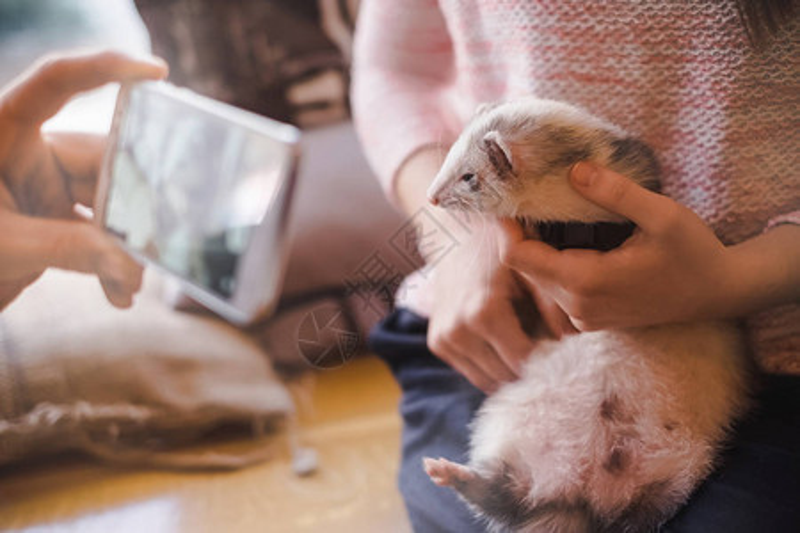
Could you work out the distance between the spot at pixel (134, 208) and the white smartphone located at (201, 194) in inches? Tell me briefly. -> Roughly 1.4 in.
How far is the spot at pixel (47, 260) from me, looking through this camera in inches? Tell me briefly. -> 16.9 in, roughly.
Find the real distance, not the image one, between the spot at pixel (409, 118) and the spot at pixel (47, 260). (Unit: inches) Tell me briefly. -> Roughly 8.7 in.
What's the distance from my viewpoint to the white smartphone located at (201, 194) in inches? Tell me briefly. -> Close to 17.2 in.
Please tell me whether the spot at pixel (509, 198) or the spot at pixel (409, 118) is farther from the camera. Tell me briefly. -> The spot at pixel (409, 118) is more distant.
What's the range from the camera to the spot at pixel (134, 208) in inches? Tell me briefly. -> Its depth is about 16.6 in.
